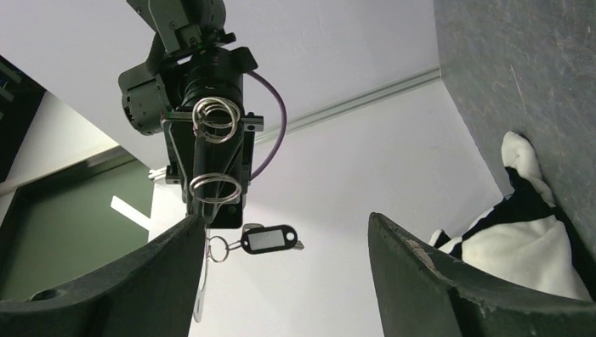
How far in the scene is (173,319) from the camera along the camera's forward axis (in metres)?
0.106

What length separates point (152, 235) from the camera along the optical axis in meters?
1.095

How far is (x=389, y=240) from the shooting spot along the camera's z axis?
117 mm

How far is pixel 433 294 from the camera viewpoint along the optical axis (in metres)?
0.082

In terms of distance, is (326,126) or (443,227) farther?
(326,126)

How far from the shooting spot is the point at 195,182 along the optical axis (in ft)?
0.785

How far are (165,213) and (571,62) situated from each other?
3.438ft

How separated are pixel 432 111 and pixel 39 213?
1.513 m

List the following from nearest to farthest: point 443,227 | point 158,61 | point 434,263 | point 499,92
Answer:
point 434,263
point 158,61
point 499,92
point 443,227

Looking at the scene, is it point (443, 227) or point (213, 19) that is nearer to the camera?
point (213, 19)

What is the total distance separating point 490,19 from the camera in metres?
0.521

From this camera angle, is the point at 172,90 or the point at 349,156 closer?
the point at 172,90

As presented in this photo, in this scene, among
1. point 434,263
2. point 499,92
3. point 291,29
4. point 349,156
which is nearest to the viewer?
point 434,263

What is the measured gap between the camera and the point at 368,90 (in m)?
1.032

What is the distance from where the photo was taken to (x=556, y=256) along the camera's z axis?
0.452 metres

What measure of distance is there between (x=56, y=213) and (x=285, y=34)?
1.171m

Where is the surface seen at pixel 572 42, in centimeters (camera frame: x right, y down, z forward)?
(25.9, -11.9, 35.1)

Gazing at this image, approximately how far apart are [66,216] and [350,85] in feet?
3.815

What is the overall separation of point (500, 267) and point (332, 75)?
65.1cm

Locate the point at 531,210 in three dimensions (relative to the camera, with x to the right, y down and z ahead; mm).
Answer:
(310, 56, 489)

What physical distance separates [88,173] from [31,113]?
864mm

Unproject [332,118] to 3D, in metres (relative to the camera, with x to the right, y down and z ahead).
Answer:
(0.097, -0.144, 1.067)

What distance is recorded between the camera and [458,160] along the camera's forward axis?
859 mm
